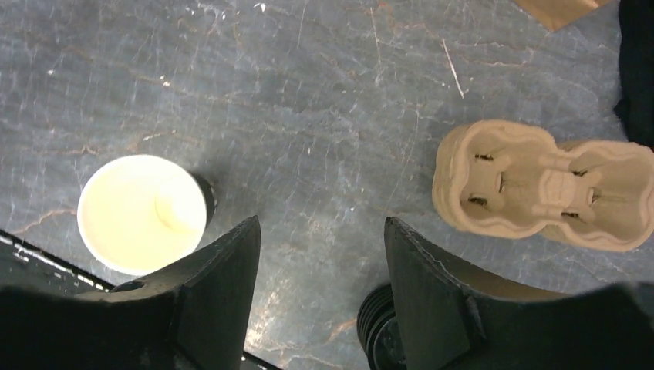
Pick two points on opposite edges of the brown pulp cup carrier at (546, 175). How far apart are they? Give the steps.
True size ≈ 9.0 cm
Edge pixels: (539, 232), (552, 136)
Size in the image = √((552 - 539)² + (232 - 136)²) = 97 px
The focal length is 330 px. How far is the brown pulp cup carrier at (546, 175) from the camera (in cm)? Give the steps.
Depth = focal length · true size / size in the image = 330 · 9.0 / 97 = 30.6 cm
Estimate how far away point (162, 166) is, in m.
0.242
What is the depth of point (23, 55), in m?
0.326
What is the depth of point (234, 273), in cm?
10.5
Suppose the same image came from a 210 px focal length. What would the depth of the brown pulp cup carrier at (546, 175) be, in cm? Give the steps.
Depth = focal length · true size / size in the image = 210 · 9.0 / 97 = 19.5 cm
